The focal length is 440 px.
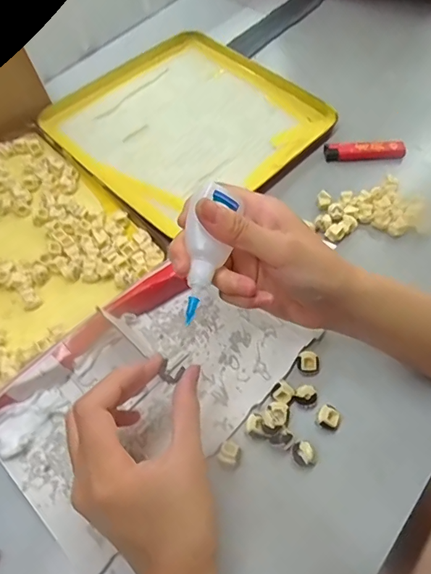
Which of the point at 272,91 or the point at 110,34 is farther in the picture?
the point at 110,34

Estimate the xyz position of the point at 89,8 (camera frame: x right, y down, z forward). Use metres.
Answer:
(-0.150, -0.332, 0.521)

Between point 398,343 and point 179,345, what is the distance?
0.160m

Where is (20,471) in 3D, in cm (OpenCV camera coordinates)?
(-13.4, 12.7, 30.0)

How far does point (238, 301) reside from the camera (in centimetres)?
28.0

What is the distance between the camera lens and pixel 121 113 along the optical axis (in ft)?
1.593

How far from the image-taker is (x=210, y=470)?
0.983ft

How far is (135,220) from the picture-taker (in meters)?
0.402

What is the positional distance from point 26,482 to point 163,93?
1.363ft

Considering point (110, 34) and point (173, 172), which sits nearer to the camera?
point (173, 172)

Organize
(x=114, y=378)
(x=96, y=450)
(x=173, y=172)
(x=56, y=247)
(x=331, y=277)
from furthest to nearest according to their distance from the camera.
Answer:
(x=173, y=172)
(x=56, y=247)
(x=331, y=277)
(x=114, y=378)
(x=96, y=450)

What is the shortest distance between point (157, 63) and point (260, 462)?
459 mm

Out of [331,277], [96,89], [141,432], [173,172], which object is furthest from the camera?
[96,89]

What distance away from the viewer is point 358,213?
15.75 inches

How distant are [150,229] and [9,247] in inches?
5.20

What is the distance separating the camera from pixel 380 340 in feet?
0.978

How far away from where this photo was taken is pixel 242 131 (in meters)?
0.473

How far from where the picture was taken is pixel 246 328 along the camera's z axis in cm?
35.0

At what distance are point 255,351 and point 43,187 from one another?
0.256 metres

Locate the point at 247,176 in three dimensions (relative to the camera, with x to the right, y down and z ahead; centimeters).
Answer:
(3.2, -11.1, 43.7)

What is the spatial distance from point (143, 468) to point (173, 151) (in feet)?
1.095

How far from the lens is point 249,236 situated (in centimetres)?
26.3

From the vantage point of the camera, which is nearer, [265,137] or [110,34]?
[265,137]
